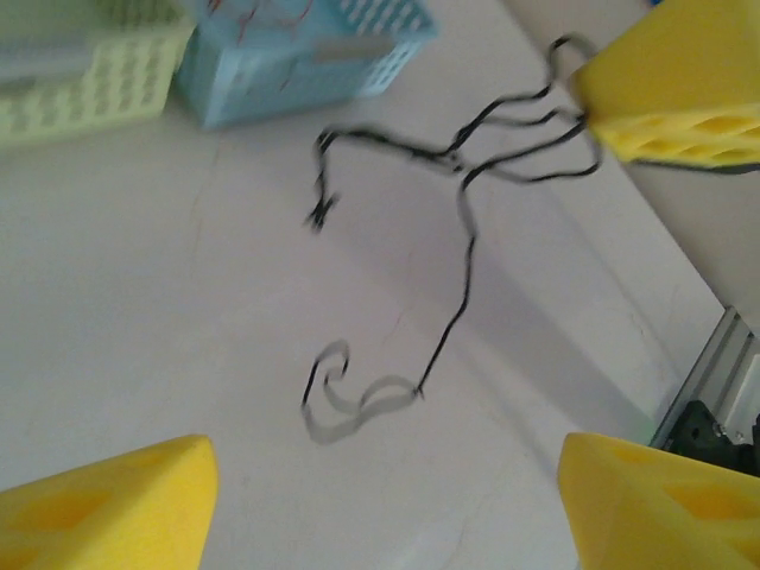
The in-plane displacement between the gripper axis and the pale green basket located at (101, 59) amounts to 148 mm to the left and 73 mm up.
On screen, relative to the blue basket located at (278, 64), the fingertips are lower.
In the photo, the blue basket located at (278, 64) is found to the left of the gripper.
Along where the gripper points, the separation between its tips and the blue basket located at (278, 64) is 268 mm.
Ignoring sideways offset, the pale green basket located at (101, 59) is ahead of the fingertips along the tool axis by 197 mm.
